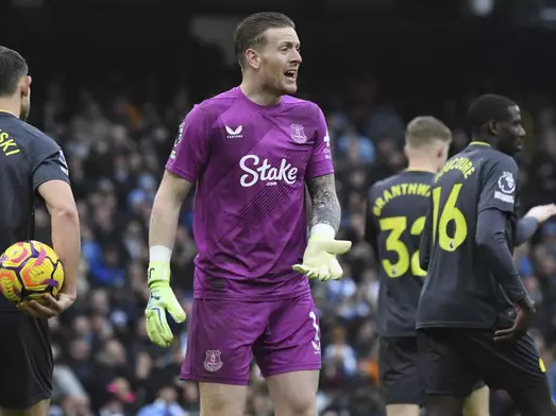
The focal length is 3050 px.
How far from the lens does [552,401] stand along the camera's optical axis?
17936 mm

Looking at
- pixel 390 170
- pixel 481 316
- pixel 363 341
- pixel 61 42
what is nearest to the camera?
pixel 481 316

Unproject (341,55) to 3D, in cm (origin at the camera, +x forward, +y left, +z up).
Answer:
(5650, -118, 283)

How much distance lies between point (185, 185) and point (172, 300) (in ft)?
2.46

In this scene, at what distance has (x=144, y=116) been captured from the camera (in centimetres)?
4791

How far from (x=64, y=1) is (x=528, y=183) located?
10913 millimetres

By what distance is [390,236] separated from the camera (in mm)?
21374

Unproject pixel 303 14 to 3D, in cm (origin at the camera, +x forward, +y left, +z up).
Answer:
(5612, -47, 357)

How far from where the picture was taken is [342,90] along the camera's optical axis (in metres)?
55.0

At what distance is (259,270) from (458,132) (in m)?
36.4

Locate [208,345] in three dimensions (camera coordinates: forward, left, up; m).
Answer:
(15.53, 0.35, -0.70)

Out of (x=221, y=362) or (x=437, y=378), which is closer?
(x=221, y=362)

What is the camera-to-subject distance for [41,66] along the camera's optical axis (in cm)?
5094

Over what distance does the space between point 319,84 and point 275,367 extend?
40101 millimetres

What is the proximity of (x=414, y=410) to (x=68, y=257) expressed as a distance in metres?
7.09

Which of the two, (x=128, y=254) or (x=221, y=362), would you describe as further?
(x=128, y=254)

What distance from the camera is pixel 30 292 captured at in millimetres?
14470

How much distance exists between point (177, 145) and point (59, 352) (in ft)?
55.8

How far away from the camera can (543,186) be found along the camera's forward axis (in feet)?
152

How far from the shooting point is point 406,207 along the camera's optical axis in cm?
2134

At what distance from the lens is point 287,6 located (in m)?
55.5

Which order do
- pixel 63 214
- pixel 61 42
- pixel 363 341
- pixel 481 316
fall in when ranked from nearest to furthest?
1. pixel 63 214
2. pixel 481 316
3. pixel 363 341
4. pixel 61 42
